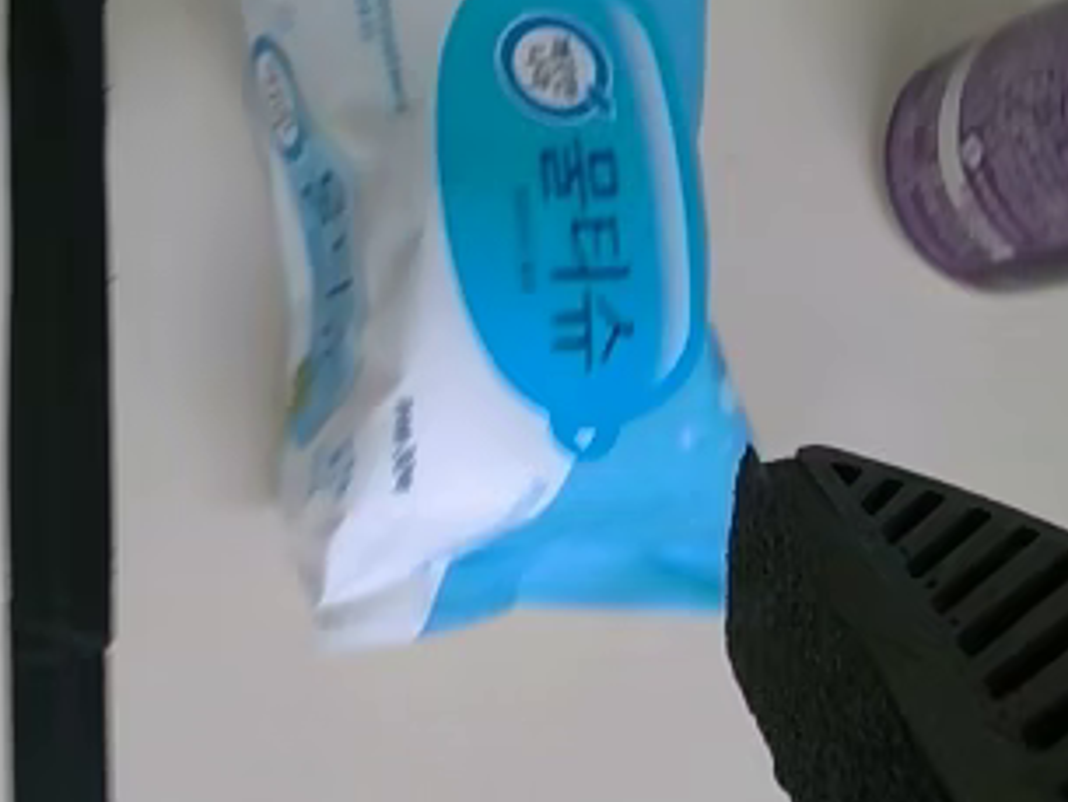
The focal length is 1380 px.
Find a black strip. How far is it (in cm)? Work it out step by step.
Pixel: (61, 320)
Endpoints: (7, 406), (105, 405)
Size in pixels = sqrt((105 - 7)^2 + (406 - 405)^2) = 98 px
Real size ≈ 1.8 cm
Distance = focal length * real size / size in pixels = 1380 * 1.8 / 98 = 25.3 cm
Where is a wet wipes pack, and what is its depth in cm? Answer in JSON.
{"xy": [474, 57], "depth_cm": 22.6}
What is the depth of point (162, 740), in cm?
26.2
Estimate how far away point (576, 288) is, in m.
0.223
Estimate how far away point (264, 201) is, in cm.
27.2
